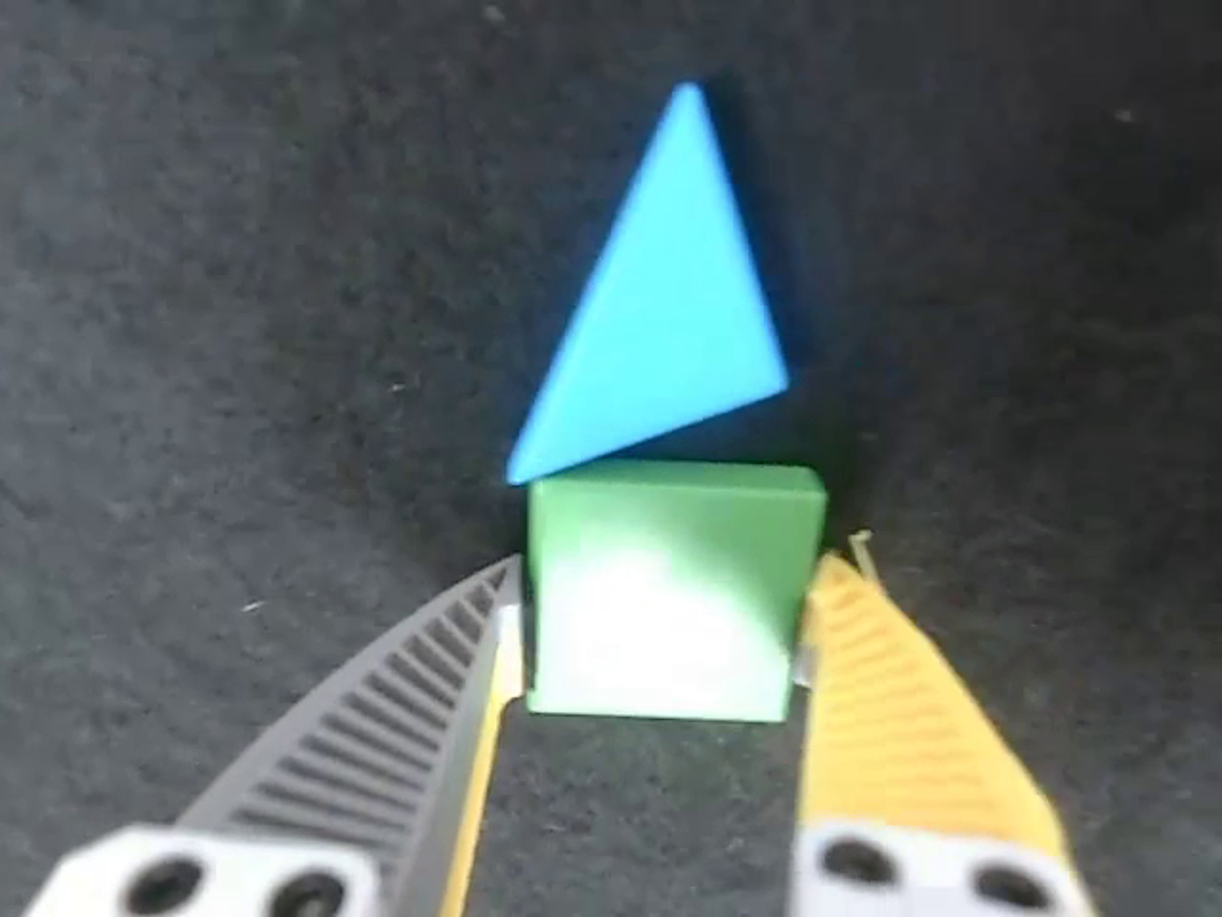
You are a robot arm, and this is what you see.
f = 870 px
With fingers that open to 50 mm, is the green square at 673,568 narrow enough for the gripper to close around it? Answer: Yes
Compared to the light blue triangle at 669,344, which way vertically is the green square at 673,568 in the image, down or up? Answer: Down
